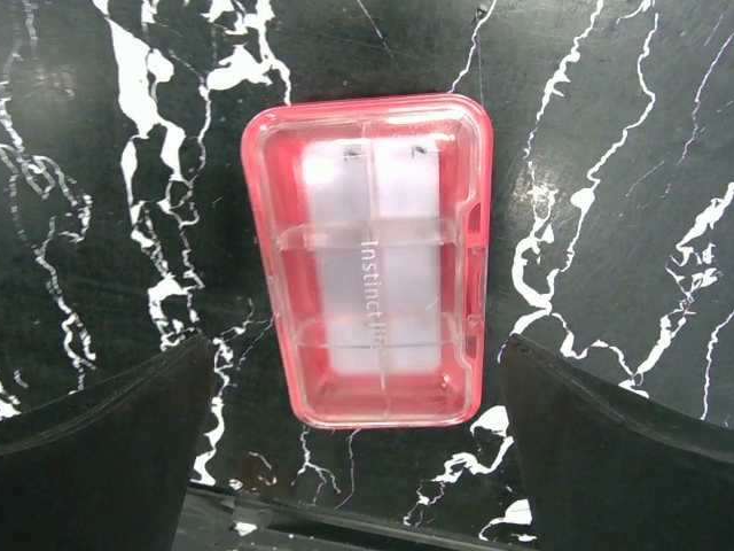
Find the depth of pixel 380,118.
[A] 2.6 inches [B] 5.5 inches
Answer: B
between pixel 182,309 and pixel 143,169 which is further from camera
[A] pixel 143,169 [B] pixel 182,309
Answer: B
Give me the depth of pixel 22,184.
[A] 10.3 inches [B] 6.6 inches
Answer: B
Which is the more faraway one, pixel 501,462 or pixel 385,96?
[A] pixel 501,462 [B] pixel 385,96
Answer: A
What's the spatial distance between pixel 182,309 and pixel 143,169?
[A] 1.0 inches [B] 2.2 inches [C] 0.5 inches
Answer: B
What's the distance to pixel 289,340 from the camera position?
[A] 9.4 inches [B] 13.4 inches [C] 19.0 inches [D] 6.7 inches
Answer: D
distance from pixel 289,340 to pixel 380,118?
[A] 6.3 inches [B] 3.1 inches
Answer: B
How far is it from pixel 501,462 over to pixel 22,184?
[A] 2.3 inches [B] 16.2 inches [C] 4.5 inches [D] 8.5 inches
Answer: D
